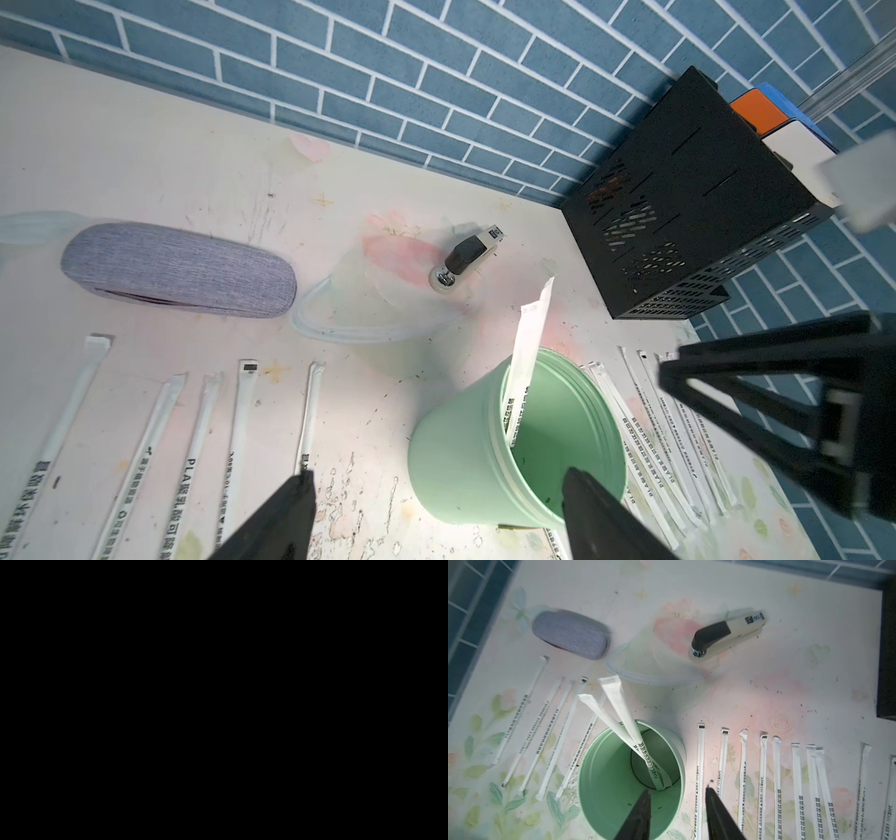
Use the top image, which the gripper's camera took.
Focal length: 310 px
How far are the pincers' tips from the grey fabric case at pixel (178, 272)? Use a full sentence.
Answer: From the fingertips, the distance to the grey fabric case at pixel (178, 272) comes to 28.0 cm.
